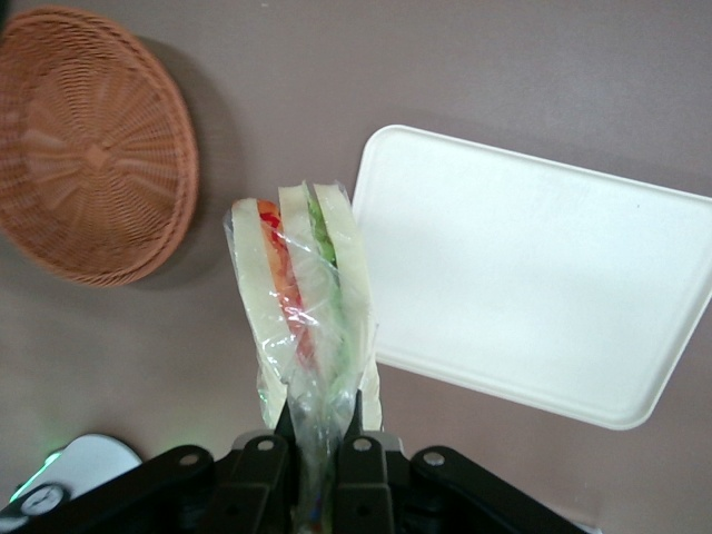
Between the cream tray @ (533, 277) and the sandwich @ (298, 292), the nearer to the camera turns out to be the sandwich.
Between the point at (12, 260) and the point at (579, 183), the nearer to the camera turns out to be the point at (579, 183).
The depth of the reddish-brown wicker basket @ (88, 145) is 50.6 cm.
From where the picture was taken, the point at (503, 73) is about 42.1 cm away.
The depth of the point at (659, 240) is 43.4 cm.
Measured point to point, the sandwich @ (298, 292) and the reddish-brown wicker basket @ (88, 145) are 49.0 cm apart.
